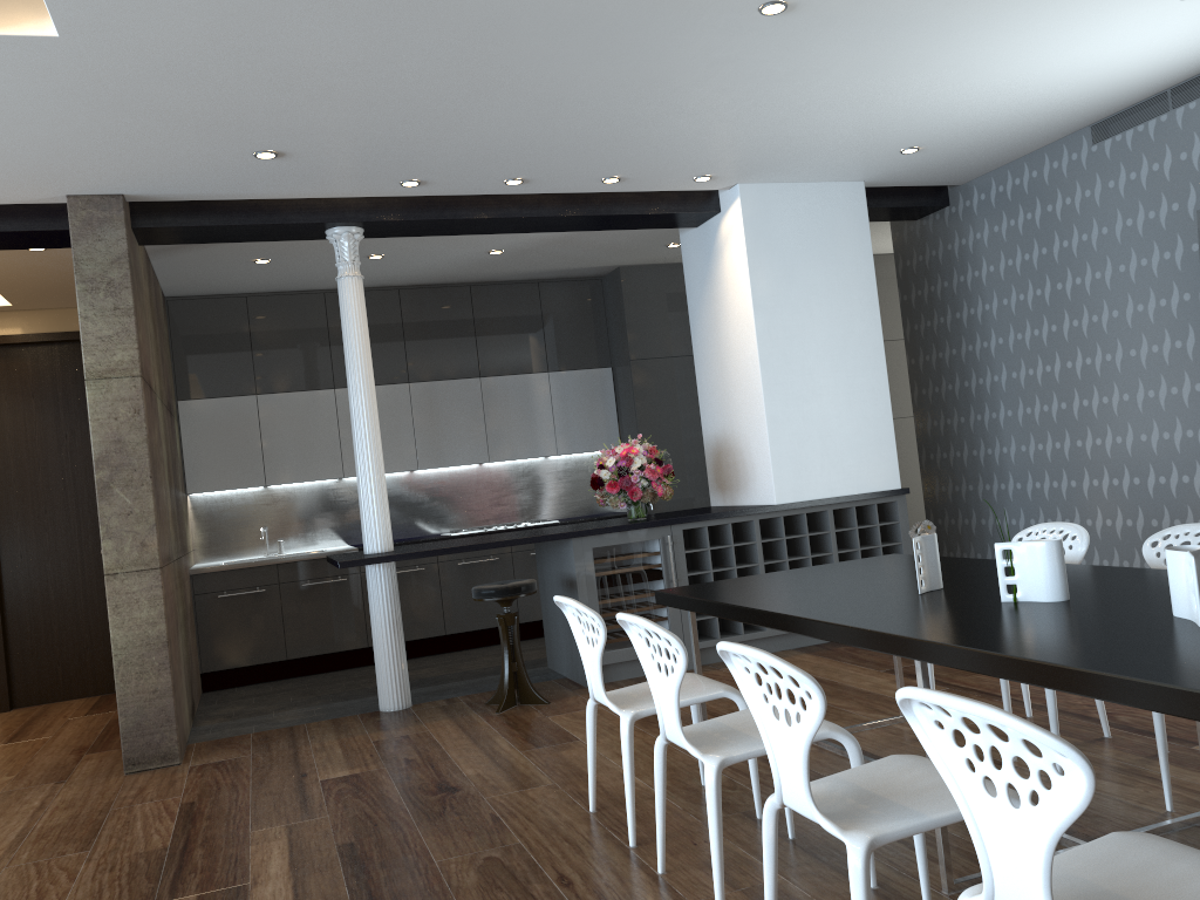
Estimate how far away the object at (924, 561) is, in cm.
350.3
